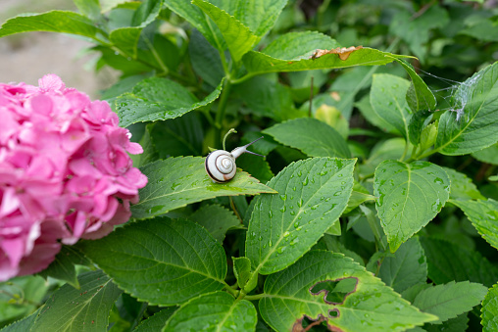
Depth estimate for the spider web, please. (in centimetres) A rough figure will do.
Answer:
29 cm
For my depth test, please say which of the green stem at (222, 111) and the broad green leaf at (319, 63) is the farther object.
Answer:
the green stem
Which is closer: the spot at pixel (242, 53), the spot at pixel (177, 269)?
Answer:
the spot at pixel (177, 269)
Work out which of the spot at pixel (23, 163) and the spot at pixel (258, 100) is closer to the camera.
Answer:
the spot at pixel (23, 163)
What is the true 3D distance from the broad green leaf at (319, 63) to the green stem at (222, 111) in centimetres? A rough figure will do.
Answer:
10 cm
